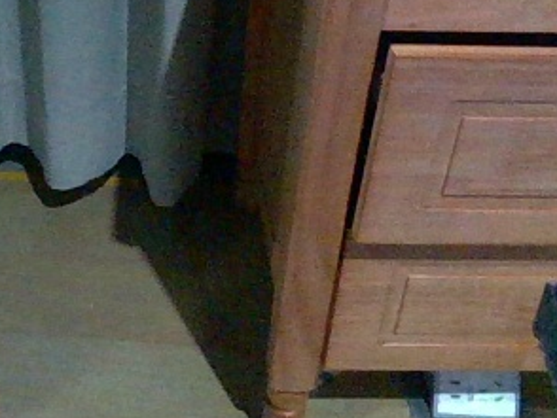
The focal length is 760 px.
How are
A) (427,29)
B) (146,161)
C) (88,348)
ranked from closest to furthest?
(427,29) < (88,348) < (146,161)

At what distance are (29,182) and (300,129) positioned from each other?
59.9 cm

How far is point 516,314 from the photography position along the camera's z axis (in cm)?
59.2

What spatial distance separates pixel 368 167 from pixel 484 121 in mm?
74

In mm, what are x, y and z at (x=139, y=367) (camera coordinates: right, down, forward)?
(-138, 156, 747)

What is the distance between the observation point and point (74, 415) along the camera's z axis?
0.693 metres

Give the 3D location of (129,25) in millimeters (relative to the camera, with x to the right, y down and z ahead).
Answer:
(-169, -209, 838)

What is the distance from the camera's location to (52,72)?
83.5 centimetres

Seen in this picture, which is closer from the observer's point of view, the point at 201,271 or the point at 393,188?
the point at 393,188

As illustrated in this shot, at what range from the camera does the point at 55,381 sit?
72.0cm

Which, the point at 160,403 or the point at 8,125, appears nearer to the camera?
the point at 160,403

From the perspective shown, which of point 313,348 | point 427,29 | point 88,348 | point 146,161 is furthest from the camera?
point 146,161

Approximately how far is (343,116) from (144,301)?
0.430 m

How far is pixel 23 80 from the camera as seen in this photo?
90.1cm

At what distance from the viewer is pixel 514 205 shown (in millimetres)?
518

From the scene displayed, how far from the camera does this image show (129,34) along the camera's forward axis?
845mm

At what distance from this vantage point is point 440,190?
506 mm

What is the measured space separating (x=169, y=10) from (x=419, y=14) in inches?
16.24

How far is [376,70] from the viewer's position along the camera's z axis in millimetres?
463

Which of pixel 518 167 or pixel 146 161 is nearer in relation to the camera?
pixel 518 167

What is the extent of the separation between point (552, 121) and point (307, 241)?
16.9 cm

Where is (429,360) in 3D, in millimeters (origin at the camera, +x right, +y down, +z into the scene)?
(114, 116, 620)

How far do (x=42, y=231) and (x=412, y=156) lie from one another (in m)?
0.554
